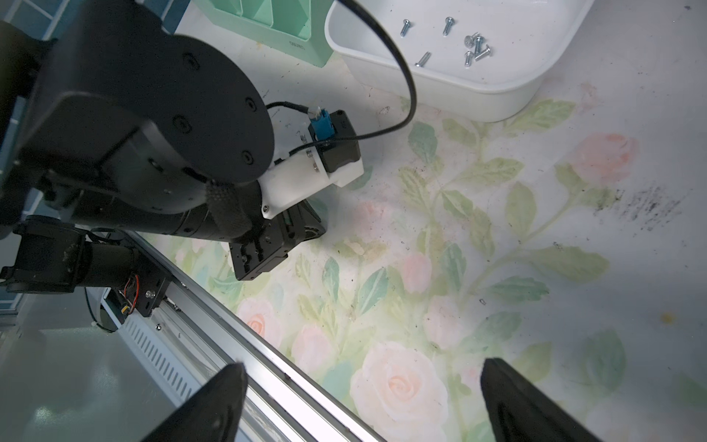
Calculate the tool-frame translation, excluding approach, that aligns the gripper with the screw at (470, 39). Right 12.9 centimeters / up 14.1 centimeters
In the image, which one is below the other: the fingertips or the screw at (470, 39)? The fingertips
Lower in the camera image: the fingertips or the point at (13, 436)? The point at (13, 436)
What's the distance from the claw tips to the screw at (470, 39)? About 34.3 centimeters
